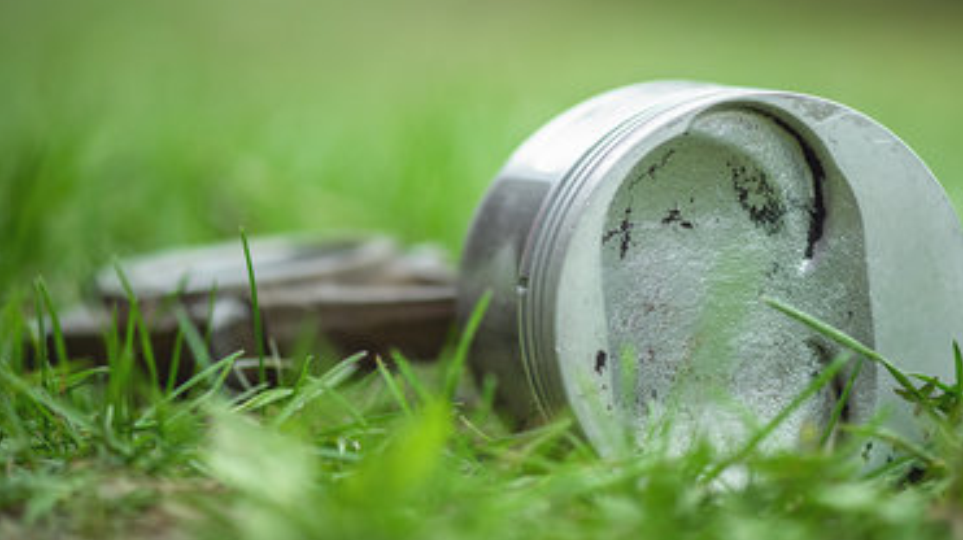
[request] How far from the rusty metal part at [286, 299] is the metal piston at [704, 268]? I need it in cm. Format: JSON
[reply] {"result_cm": 11.4}
